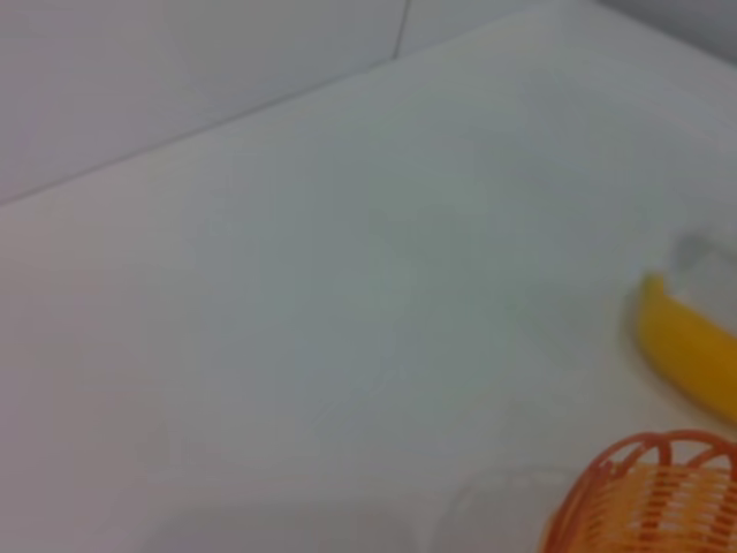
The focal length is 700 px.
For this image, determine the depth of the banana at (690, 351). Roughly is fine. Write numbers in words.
fourteen inches

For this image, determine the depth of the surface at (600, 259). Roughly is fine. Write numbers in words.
eighteen inches

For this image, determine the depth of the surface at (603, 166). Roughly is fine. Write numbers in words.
twenty-one inches

